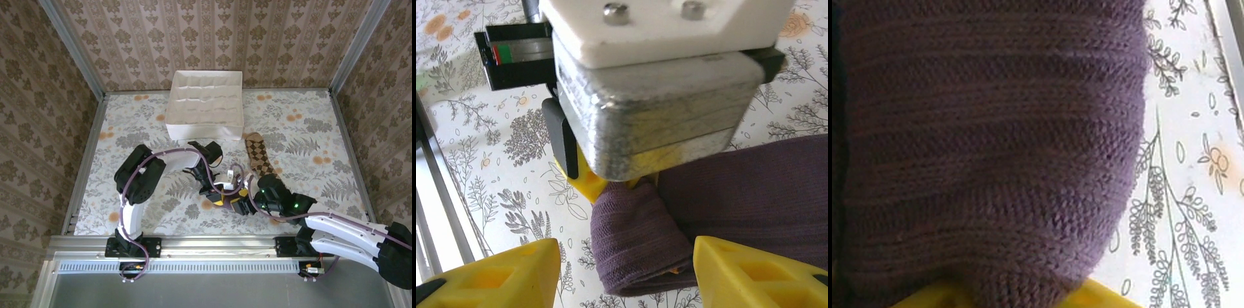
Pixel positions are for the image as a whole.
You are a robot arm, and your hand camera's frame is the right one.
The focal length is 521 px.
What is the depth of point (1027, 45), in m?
0.077
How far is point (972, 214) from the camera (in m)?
0.074
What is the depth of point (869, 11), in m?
0.086
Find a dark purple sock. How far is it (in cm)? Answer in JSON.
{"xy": [996, 141], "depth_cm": 7.7}
